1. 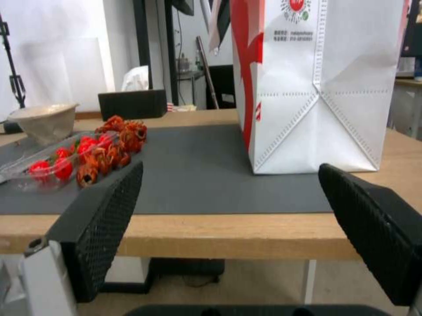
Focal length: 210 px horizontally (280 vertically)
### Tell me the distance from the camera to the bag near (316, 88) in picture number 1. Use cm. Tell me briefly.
31.5 cm, roughly.

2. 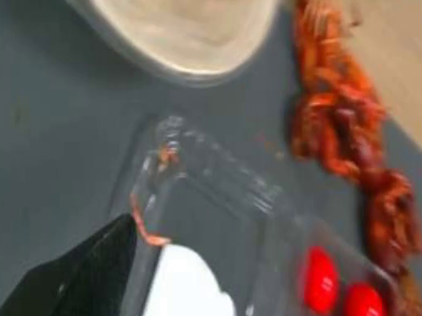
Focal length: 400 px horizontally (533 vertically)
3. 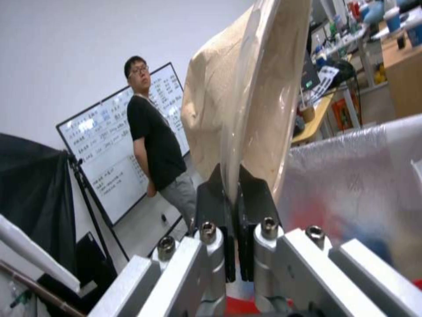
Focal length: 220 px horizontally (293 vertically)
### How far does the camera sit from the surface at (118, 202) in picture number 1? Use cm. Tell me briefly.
About 9.4 cm from the camera.

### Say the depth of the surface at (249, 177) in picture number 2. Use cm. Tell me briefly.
27.5 cm.

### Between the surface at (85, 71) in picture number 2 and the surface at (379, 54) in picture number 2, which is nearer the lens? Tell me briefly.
Looks like the surface at (85, 71) in picture number 2.

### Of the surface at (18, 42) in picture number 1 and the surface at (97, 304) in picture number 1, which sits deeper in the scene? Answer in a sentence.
The surface at (97, 304) in picture number 1 is further.

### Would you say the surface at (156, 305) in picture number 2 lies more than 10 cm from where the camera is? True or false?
true

